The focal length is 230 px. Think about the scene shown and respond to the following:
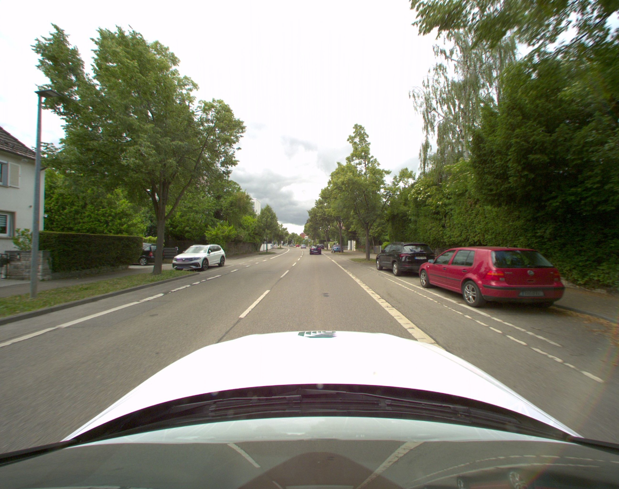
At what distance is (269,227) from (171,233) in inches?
645

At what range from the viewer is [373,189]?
604 inches

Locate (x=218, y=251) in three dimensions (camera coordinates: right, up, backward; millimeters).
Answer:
(-7022, -629, -17107)

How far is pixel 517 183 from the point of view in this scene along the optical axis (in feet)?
20.9

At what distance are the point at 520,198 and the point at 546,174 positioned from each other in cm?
90

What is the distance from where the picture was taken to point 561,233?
23.0 ft

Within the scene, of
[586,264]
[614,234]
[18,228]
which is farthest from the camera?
[18,228]

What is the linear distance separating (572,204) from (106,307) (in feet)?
41.0

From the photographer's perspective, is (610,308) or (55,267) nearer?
(610,308)

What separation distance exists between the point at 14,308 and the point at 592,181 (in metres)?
14.5

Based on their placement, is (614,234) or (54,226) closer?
(614,234)

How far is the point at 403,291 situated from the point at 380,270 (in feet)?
20.2

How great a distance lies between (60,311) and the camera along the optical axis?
5.66m

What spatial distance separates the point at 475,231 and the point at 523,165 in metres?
5.65

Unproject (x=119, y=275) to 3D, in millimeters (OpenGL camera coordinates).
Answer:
(-9470, -1582, -11307)

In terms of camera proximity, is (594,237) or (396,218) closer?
(594,237)

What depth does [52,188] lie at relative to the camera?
18509 millimetres

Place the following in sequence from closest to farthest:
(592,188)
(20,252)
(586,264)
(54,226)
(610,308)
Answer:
(610,308), (592,188), (586,264), (20,252), (54,226)

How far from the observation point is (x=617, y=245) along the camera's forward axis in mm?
5961

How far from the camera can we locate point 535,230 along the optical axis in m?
7.59

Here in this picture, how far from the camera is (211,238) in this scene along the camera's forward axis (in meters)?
24.9

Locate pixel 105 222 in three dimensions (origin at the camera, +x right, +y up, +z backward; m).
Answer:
(-16.84, 1.65, -18.74)

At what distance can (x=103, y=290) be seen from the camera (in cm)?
771
